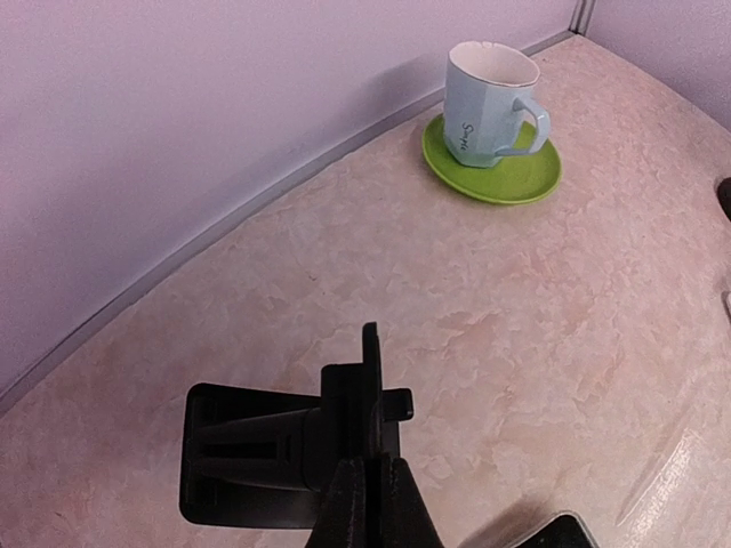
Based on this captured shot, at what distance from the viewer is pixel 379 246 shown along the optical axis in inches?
13.69

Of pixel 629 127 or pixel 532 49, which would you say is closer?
pixel 629 127

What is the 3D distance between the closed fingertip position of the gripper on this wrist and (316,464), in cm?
2.0

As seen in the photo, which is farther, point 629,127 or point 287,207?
point 629,127

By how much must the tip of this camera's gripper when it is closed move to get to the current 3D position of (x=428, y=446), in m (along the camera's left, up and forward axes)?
(-0.042, -0.068, 0.165)

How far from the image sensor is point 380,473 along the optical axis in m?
0.08

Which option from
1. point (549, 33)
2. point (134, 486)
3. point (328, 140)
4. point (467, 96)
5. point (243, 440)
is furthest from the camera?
point (549, 33)

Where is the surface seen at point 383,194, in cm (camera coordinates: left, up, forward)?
(-1.6, 7.6, 37.9)

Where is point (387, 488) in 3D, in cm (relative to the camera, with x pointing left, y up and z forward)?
(-0.4, -4.5, 7.7)

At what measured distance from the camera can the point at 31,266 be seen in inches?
9.86

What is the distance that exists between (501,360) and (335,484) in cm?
24.0

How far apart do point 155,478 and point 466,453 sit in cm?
22.6

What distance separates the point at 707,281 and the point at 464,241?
0.28 m

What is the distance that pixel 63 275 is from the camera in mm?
282

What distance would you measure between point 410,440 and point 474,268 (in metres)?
0.15

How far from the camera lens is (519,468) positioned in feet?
0.81

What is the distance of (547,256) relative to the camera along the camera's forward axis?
34.1 centimetres

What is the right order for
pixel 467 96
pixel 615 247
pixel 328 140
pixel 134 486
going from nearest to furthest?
pixel 134 486 < pixel 467 96 < pixel 615 247 < pixel 328 140

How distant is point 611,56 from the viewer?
57.8 cm

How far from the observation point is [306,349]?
29.8 cm

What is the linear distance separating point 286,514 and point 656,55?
916 millimetres

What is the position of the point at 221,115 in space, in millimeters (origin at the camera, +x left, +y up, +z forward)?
(123, 134, 308)

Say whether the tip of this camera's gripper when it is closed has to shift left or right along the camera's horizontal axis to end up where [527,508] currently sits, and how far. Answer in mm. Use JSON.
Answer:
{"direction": "right", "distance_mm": 109}

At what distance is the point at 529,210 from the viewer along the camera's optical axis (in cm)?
37.0

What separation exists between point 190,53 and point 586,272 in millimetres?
377

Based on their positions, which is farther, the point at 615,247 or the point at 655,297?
the point at 615,247

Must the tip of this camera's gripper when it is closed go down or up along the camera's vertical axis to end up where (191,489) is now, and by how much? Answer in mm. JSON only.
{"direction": "down", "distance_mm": 47}
